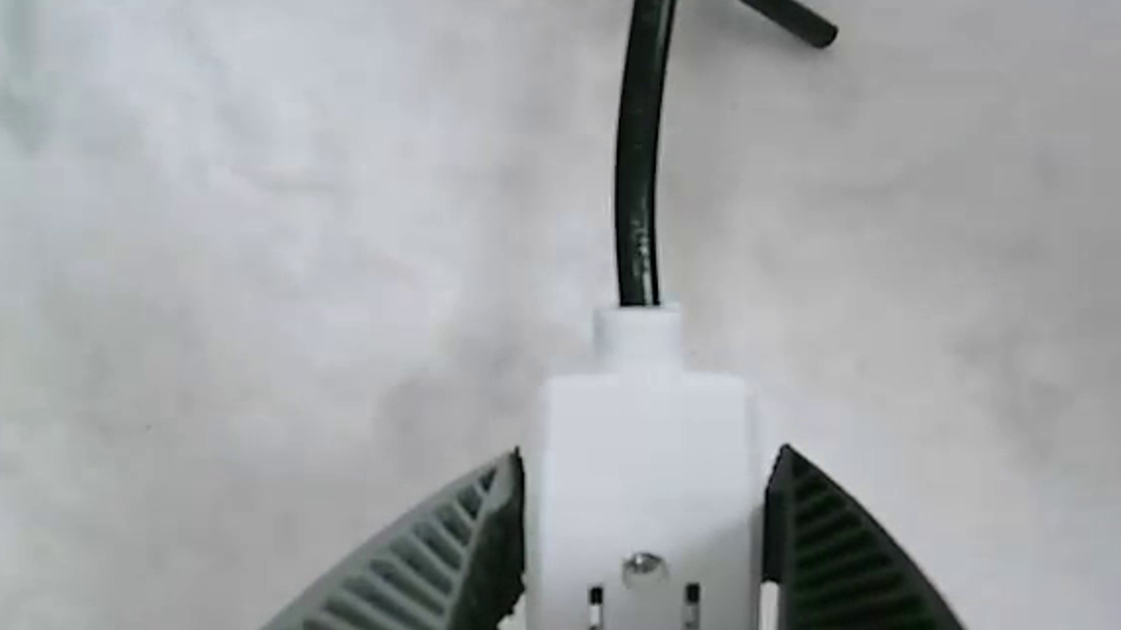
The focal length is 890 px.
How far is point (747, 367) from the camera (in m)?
0.150
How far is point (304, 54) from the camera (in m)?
0.135
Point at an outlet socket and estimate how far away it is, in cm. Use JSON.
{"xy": [641, 528], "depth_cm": 11.3}
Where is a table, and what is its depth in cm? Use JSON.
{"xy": [255, 243], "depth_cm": 14.7}
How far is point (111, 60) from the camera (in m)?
0.137
